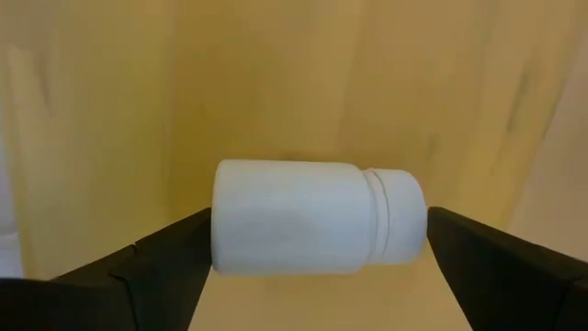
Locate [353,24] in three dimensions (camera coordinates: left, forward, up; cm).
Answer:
(-2.2, 11.3, 5.5)

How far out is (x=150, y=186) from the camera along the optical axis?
0.122m

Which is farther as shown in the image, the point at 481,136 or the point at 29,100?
the point at 481,136

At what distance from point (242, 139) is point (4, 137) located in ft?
0.286

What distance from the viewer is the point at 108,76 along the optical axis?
0.108m

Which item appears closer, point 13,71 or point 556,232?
point 13,71

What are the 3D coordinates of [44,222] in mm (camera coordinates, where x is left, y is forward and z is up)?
(103, 121, -23)

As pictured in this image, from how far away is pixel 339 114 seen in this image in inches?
4.85

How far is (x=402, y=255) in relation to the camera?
10.3cm

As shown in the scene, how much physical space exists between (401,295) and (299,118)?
4.32 inches

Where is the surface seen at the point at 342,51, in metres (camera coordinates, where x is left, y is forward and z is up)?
(-0.018, 0.116, 0.045)

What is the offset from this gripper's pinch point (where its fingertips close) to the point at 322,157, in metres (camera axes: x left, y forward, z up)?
(-0.001, 0.019, 0.023)

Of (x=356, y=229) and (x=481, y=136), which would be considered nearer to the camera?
(x=356, y=229)

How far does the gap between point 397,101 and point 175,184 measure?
0.325ft

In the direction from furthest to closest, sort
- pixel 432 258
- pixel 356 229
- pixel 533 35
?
1. pixel 432 258
2. pixel 533 35
3. pixel 356 229

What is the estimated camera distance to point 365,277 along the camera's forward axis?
0.151 metres

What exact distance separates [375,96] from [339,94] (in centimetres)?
1.5

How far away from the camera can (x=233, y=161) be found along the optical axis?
10.4cm

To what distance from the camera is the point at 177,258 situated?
78 millimetres

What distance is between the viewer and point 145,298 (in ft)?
0.214

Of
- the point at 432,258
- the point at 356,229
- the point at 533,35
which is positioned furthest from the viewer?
the point at 432,258

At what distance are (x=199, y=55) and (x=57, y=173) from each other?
0.240ft

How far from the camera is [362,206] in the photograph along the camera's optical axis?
9.7 cm

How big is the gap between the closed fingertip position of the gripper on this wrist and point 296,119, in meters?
0.041

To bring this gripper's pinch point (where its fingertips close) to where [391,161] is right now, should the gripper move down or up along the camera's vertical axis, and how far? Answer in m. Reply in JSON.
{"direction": "up", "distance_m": 0.021}

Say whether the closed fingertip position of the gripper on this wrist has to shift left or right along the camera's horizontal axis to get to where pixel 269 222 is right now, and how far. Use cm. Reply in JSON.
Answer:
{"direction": "left", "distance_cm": 1.8}

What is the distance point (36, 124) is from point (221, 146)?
0.068m
